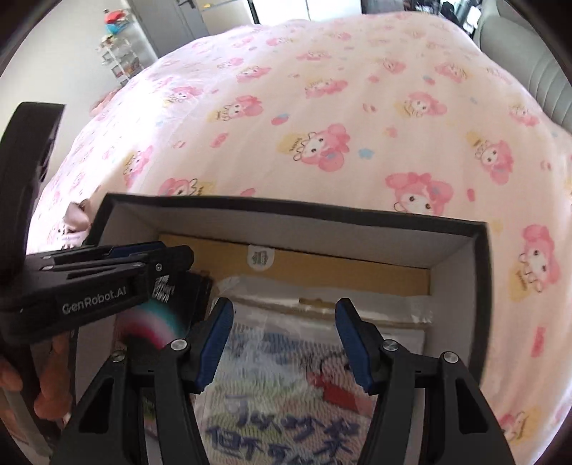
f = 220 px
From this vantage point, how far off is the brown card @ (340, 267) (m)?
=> Around 0.175 m.
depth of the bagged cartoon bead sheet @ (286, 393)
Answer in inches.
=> Around 5.3 in.
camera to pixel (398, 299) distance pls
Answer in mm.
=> Around 154 mm.
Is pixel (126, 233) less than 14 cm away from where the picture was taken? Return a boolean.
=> False
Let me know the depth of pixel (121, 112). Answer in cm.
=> Around 52.1 cm.
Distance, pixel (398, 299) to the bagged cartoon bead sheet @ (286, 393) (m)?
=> Around 0.112 m.
